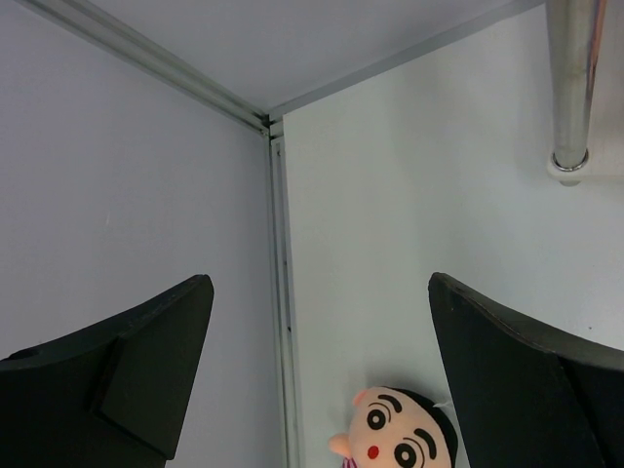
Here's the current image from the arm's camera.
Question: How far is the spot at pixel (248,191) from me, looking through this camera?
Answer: 663 mm

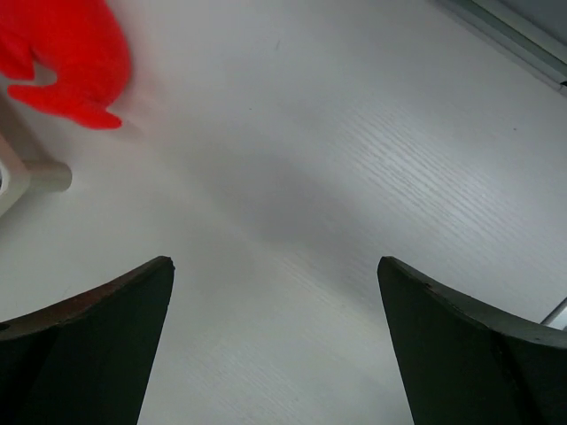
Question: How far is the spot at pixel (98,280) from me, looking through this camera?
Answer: 293 mm

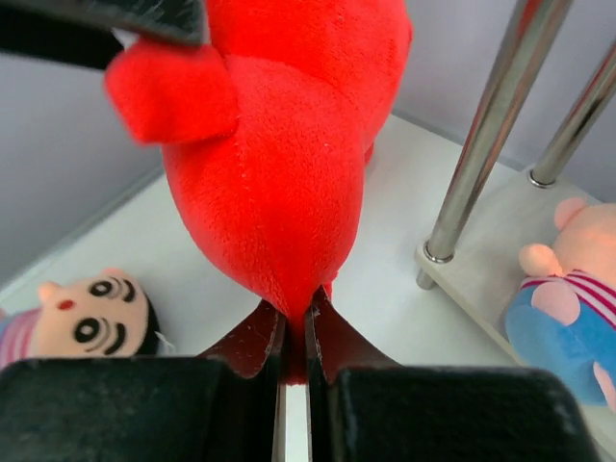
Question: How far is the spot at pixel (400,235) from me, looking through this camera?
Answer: 466 mm

